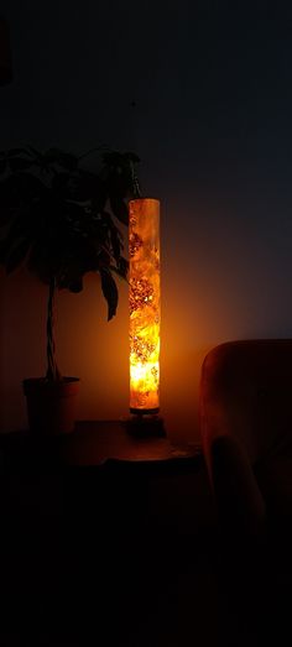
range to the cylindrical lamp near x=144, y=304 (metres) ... 1.56
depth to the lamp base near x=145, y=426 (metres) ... 1.55
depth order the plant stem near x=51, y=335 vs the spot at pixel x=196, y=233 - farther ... spot at pixel x=196, y=233
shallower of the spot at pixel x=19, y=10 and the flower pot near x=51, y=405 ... flower pot near x=51, y=405
